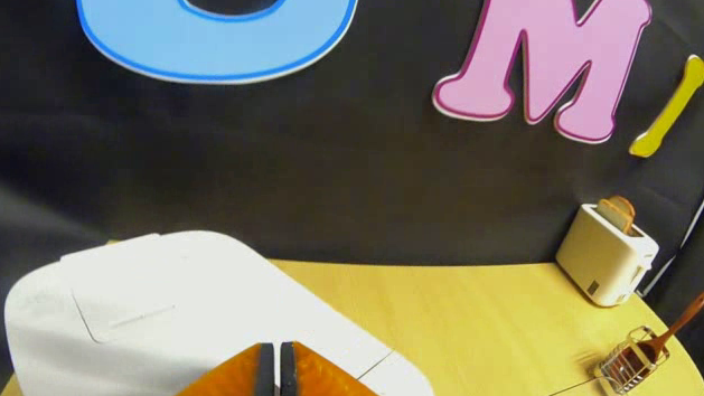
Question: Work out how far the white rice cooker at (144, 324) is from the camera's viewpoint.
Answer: I'd estimate 195 mm.

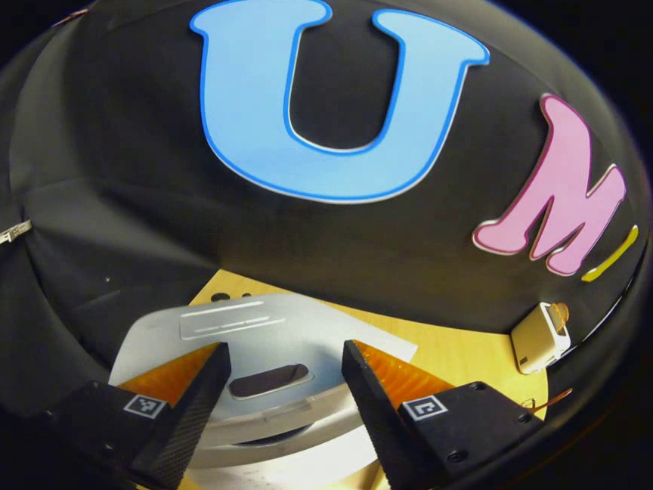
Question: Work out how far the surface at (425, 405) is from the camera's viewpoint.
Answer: I'd estimate 68 mm.

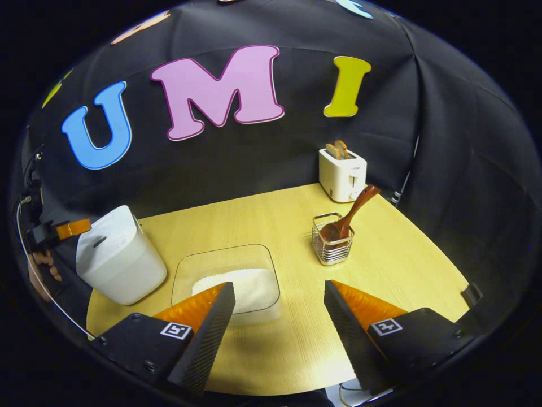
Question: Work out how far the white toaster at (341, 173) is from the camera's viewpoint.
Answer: I'd estimate 548 mm.

